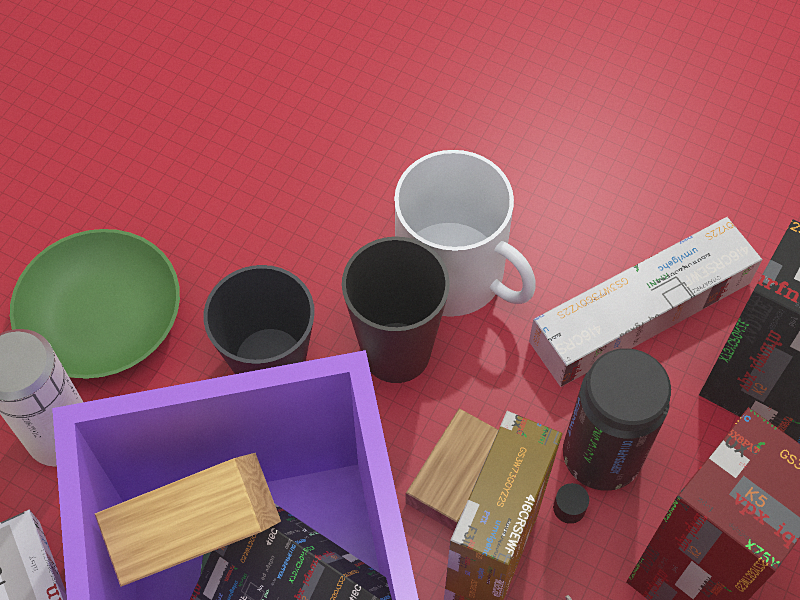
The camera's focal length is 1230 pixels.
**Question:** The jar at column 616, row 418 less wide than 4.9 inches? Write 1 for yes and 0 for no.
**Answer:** 1

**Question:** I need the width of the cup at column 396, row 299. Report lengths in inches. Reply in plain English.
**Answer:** Around 2.9 inches across.

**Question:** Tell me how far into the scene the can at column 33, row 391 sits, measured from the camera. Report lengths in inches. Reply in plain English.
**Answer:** 32.3 inches or so.

